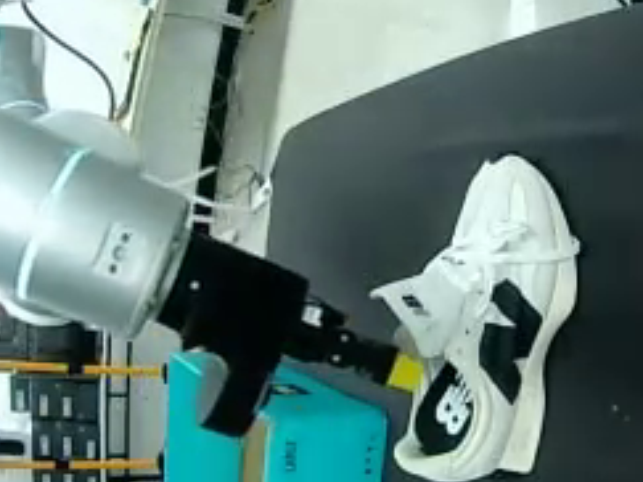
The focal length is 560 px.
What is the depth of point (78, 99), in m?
2.875
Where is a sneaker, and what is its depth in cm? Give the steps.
Location: (488, 305)
Opposite edges: (429, 477), (509, 158)
Apparent size = √((509 - 429)² + (477 - 158)²) = 329 px
Actual size ≈ 27.9 cm
Depth = focal length × actual size / apparent size = 560 × 27.9 / 329 = 47.5 cm
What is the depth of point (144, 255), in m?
0.287
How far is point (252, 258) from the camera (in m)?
0.335
